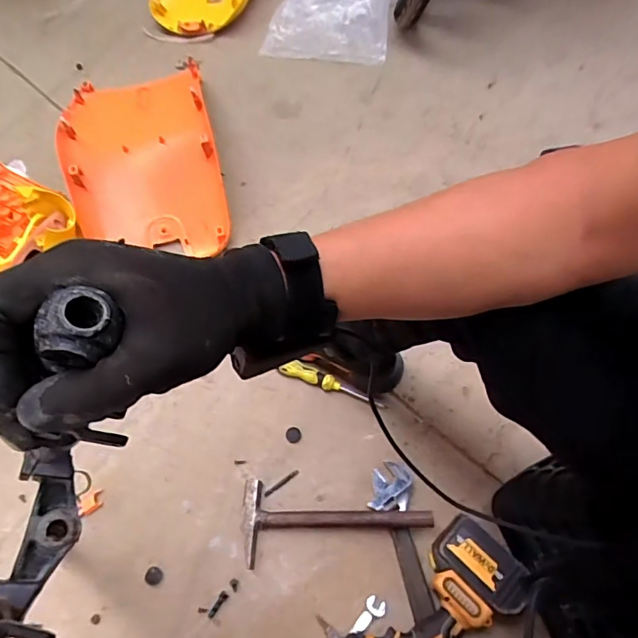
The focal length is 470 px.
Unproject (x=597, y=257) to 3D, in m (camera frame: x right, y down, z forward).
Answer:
(0.169, -0.037, 0.288)

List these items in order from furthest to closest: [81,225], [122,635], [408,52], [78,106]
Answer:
[408,52], [78,106], [81,225], [122,635]

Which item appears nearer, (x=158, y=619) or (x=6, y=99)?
(x=158, y=619)

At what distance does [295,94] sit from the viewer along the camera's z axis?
121.2cm

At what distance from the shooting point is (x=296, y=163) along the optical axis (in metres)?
1.12

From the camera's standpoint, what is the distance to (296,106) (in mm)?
1205

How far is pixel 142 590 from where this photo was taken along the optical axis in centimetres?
68.2

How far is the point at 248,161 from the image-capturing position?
1.12 m

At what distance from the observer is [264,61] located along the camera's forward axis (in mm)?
1330

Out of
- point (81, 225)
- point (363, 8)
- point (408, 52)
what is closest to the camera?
point (81, 225)

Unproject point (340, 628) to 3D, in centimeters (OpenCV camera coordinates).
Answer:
(2.9, 42.3, 64.8)

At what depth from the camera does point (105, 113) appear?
3.528ft

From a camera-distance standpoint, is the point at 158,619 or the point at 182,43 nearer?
the point at 158,619

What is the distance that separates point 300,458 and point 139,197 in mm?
634

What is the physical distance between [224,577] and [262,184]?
77.2 cm

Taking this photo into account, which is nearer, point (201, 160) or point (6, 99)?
point (201, 160)

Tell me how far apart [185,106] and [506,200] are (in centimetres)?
98.0

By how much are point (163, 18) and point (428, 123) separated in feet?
2.88

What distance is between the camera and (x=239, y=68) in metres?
1.30

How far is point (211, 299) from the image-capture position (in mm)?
226

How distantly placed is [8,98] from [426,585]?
1.57m

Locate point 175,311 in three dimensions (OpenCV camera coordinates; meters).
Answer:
(-0.065, -0.003, 0.213)

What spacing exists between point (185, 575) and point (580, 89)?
4.407 feet
